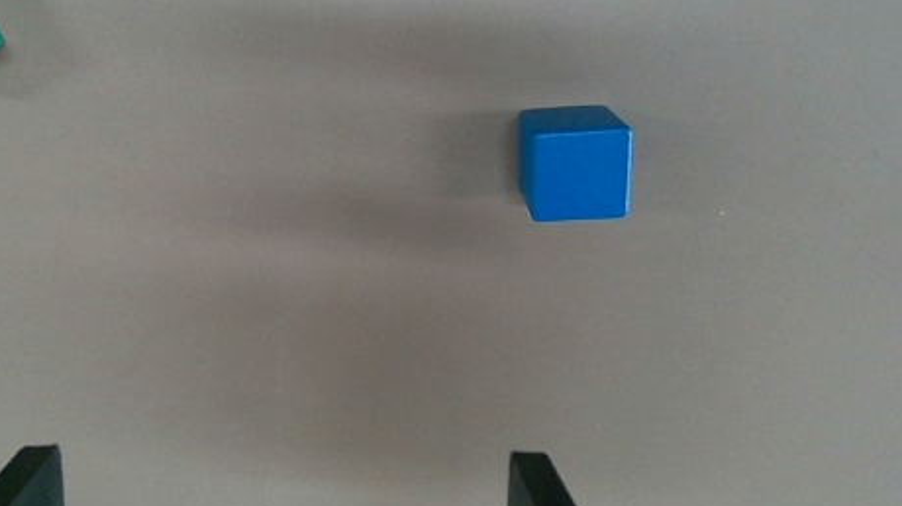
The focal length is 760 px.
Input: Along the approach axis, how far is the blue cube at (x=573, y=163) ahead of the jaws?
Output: ~22.9 centimeters
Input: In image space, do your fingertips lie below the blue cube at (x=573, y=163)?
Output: yes
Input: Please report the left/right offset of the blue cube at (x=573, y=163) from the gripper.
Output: 13.1 centimeters right
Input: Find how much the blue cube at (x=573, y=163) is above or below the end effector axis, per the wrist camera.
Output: 4.8 centimeters up
